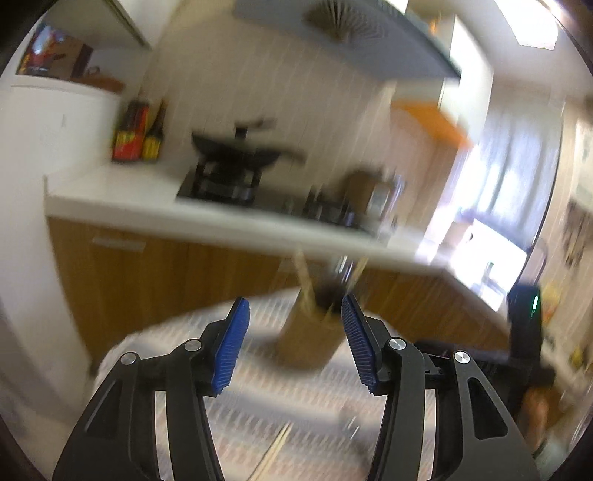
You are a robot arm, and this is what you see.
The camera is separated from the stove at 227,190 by 26.3 inches.
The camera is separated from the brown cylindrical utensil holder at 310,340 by 11.1 inches.
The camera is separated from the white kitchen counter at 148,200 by 17.0 inches.
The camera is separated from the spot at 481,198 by 47.9 inches.
